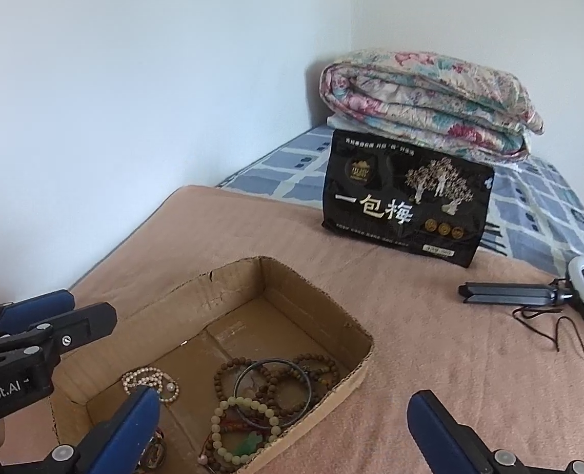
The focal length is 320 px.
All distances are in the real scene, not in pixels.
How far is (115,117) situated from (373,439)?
0.551m

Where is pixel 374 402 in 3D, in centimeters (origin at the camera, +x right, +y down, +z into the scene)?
(7.7, 14.8, 25.3)

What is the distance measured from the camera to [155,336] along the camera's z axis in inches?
11.13

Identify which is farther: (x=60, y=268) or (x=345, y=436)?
(x=60, y=268)

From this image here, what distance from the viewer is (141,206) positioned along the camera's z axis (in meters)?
0.519

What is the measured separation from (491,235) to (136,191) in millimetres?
650

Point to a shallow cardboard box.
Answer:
(360, 347)

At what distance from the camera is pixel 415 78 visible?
843 mm

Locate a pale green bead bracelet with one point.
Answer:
[245, 429]

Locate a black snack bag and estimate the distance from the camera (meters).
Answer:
(406,204), 0.423 meters

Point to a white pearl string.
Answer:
(147,379)

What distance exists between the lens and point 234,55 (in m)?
0.641

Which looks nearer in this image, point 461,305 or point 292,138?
point 461,305

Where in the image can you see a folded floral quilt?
(427, 96)

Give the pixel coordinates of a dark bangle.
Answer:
[267, 391]

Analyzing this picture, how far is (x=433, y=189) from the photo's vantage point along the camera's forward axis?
1.325 ft

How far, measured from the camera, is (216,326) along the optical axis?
32.1 centimetres

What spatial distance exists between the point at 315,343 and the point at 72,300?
9.08 inches

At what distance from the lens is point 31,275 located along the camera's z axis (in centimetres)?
33.5

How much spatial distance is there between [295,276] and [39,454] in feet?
1.097

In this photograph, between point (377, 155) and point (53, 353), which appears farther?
point (377, 155)

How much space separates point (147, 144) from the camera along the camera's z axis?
0.503 m

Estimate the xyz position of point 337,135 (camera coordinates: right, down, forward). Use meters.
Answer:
(0.064, -0.147, 0.432)
